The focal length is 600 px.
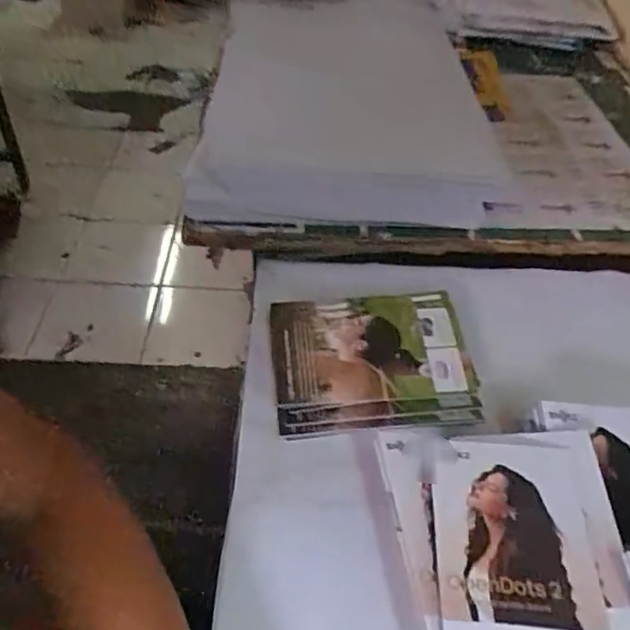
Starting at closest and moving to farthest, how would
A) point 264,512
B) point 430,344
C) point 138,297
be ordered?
point 264,512
point 430,344
point 138,297

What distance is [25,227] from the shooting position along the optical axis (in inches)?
81.23

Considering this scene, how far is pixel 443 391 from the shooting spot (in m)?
0.527

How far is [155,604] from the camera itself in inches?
14.75

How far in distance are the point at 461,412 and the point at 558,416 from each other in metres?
0.086

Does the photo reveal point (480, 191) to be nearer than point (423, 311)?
No

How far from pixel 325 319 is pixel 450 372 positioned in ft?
0.409

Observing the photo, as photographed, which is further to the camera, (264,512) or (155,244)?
(155,244)

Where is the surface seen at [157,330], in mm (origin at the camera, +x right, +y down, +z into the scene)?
(-480, 48, 1820)

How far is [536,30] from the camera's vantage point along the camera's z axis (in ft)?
3.553

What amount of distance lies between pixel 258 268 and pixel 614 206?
17.04 inches

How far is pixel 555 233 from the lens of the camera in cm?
69.3

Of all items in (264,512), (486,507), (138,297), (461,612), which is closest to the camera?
(461,612)

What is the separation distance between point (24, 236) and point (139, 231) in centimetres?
39.8

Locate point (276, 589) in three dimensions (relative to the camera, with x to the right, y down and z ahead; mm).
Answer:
(-28, 198, 429)

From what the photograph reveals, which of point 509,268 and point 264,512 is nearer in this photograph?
point 264,512

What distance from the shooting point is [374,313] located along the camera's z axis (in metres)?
0.579

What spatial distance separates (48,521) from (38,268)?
1809 millimetres

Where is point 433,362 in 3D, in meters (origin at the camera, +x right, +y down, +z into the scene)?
(0.108, 0.043, 0.542)

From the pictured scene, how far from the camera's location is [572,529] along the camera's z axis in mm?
397

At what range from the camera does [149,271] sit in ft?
6.414

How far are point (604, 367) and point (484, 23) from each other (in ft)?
2.510

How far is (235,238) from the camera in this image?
0.658m
